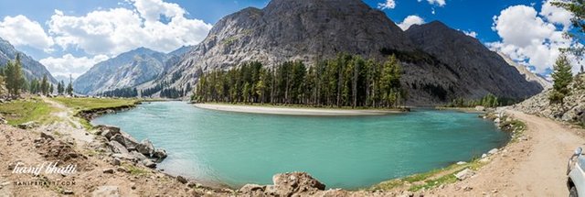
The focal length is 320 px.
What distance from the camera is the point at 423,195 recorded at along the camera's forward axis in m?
12.9

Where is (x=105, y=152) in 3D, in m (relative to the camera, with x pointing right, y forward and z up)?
(-14.04, 24.23, -4.05)

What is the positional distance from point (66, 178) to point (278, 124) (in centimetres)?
5011

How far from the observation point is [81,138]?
28531 millimetres

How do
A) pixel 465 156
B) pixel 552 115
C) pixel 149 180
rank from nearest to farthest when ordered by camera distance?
pixel 149 180
pixel 465 156
pixel 552 115

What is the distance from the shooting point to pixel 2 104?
63438mm

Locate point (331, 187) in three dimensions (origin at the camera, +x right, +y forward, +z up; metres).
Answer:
(2.44, 20.31, -5.58)

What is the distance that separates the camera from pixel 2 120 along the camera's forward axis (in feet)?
107

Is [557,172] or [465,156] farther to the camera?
[465,156]

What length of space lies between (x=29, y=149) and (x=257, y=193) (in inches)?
554

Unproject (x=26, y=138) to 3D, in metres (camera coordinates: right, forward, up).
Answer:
(-17.63, 21.36, -2.66)

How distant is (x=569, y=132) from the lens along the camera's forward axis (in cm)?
3678

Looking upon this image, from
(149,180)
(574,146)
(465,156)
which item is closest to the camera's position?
(149,180)

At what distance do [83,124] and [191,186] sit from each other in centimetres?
3157

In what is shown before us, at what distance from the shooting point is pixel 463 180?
621 inches

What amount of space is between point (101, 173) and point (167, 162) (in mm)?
12677

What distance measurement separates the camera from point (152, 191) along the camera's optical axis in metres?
13.2

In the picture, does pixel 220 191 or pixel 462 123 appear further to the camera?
pixel 462 123

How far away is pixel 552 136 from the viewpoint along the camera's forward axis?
33.4 metres

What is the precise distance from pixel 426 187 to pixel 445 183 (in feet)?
2.97

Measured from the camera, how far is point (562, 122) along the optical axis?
171 ft

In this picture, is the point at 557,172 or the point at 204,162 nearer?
the point at 557,172

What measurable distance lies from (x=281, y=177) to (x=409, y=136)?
3740 cm
